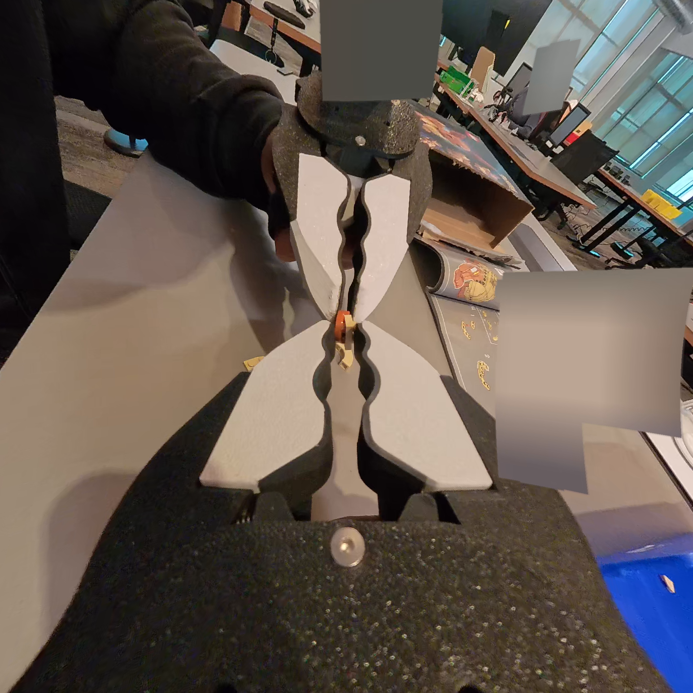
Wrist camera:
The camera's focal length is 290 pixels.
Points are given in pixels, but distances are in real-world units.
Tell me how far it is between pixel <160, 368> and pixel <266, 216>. 197 millimetres
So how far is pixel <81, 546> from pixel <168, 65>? 338 millimetres
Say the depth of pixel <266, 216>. 302 millimetres
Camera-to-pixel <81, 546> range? 123 millimetres
